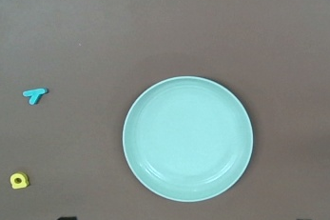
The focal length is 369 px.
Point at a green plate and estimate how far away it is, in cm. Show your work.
Location: (188, 138)
Edges: (122, 139), (253, 139)
Apparent size = 253 - 122 = 131 px
Real size ≈ 20.0 cm
Depth = focal length · real size / apparent size = 369 · 20.0 / 131 = 56.3 cm
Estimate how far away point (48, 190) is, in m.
0.603
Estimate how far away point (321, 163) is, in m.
0.593
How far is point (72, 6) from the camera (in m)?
0.552
